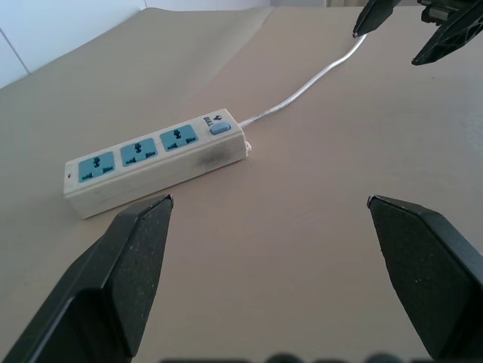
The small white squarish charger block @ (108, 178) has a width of 5.7 centimeters.
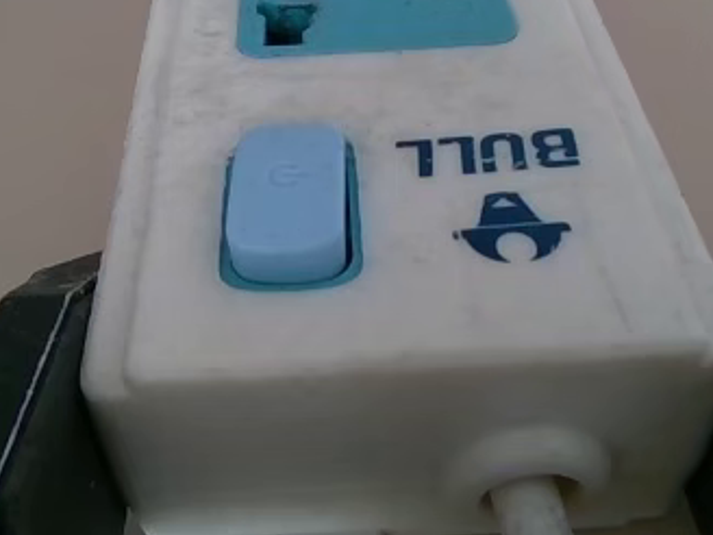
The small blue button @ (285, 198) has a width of 1.0 centimeters.
